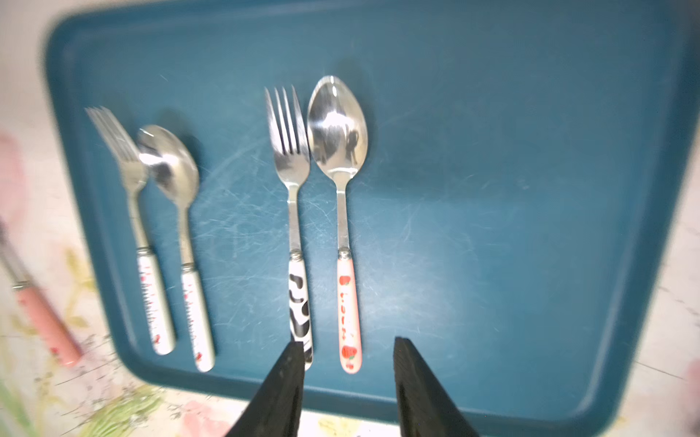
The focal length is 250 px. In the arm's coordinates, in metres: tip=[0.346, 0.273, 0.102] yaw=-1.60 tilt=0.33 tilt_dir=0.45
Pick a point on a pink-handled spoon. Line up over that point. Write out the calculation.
Pink-handled spoon: at (346, 303)
Going straight down, the gripper lands at: (366, 271)
Gap right in the picture ≈ -0.013 m
Gap up in the picture ≈ -0.019 m
Picture right, in the arm's axes = (cos(yaw), sin(yaw)) = (cos(-1.60), sin(-1.60)) = (-0.029, -1.000)
Picture up, in the arm's axes = (-sin(yaw), cos(yaw)) = (1.000, -0.029)
Move = gap right × picture right + gap up × picture up = -0.013 × (-0.029, -1.000) + (-0.019) × (1.000, -0.029) = (-0.019, 0.014) m
Goal = tip + move = (0.346, 0.273) + (-0.019, 0.014) = (0.327, 0.287) m
Distance to move = √((-0.019)² + 0.014²) = 0.024 m
Already lined up (within 0.02 m)? 0.024 ≥ 0.02, so no
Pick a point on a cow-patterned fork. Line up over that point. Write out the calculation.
Cow-patterned fork: at (299, 303)
Going straight down, the gripper lands at: (366, 271)
Gap right in the picture ≈ -0.047 m
Gap up in the picture ≈ -0.021 m
Picture right, in the arm's axes = (cos(yaw), sin(yaw)) = (cos(-1.60), sin(-1.60)) = (-0.029, -1.000)
Picture up, in the arm's axes = (-sin(yaw), cos(yaw)) = (1.000, -0.029)
Move = gap right × picture right + gap up × picture up = -0.047 × (-0.029, -1.000) + (-0.021) × (1.000, -0.029) = (-0.020, 0.048) m
Goal = tip + move = (0.346, 0.273) + (-0.020, 0.048) = (0.326, 0.321) m
Distance to move = √((-0.020)² + 0.048²) = 0.052 m
Already lined up (within 0.02 m)? 0.052 ≥ 0.02, so no
